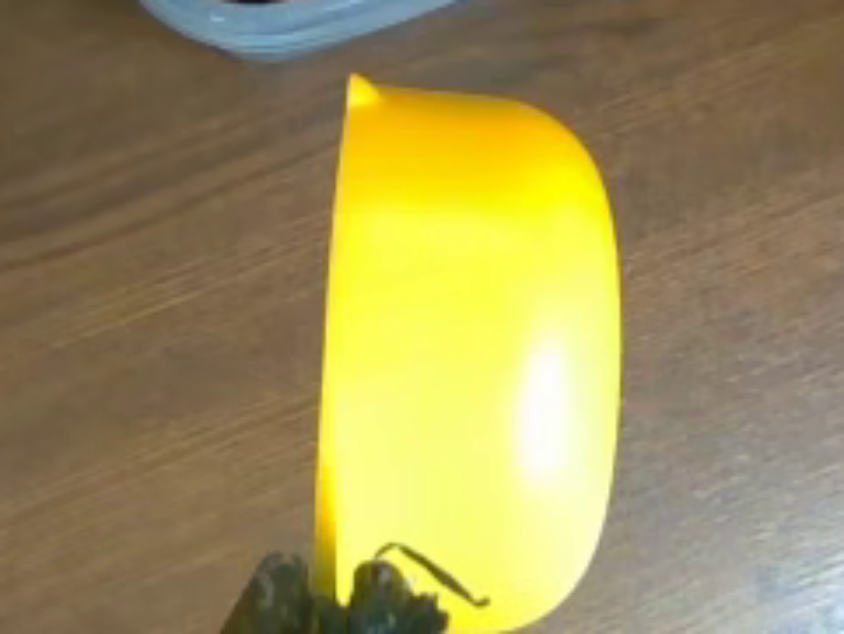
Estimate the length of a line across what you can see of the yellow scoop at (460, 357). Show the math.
Actual size ≈ 2.6 cm
Edges: (328, 350), (618, 367)
Apparent size = sqrt((618 - 328)^2 + (367 - 350)^2) = 290 px
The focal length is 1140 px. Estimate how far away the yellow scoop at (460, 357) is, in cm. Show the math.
Distance = focal length * actual size / apparent size = 1140 * 2.6 / 290 = 10.2 cm
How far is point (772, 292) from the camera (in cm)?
36.6
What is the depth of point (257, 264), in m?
0.362
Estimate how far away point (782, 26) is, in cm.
38.8
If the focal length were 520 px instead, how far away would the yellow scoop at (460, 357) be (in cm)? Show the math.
Distance = focal length * actual size / apparent size = 520 * 2.6 / 290 = 4.7 cm
